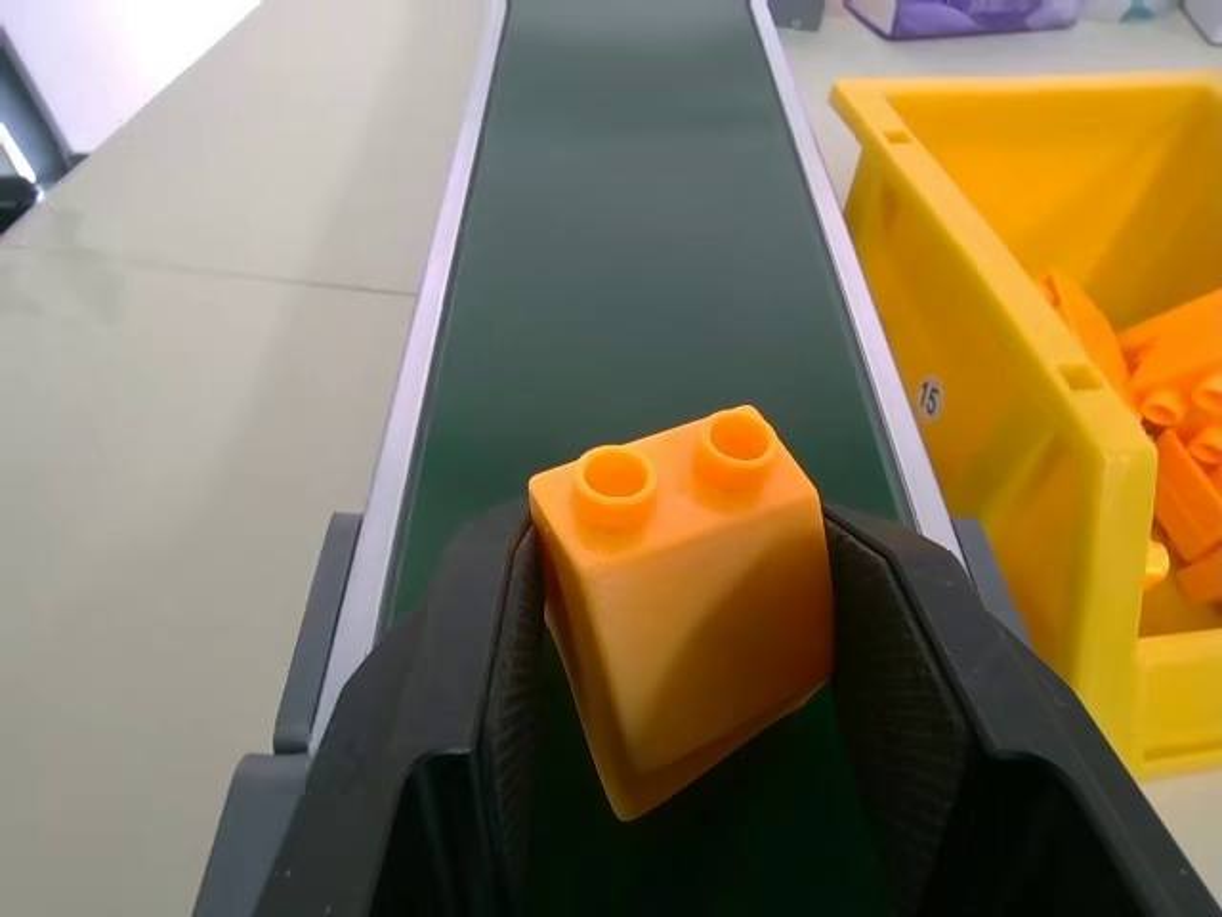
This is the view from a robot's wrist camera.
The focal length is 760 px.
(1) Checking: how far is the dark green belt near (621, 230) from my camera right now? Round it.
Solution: Around 17 centimetres
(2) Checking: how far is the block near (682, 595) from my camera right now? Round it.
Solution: Around 8 centimetres
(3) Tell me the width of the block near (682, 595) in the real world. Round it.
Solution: Around 3 centimetres
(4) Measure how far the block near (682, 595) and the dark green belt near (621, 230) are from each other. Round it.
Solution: Around 11 centimetres
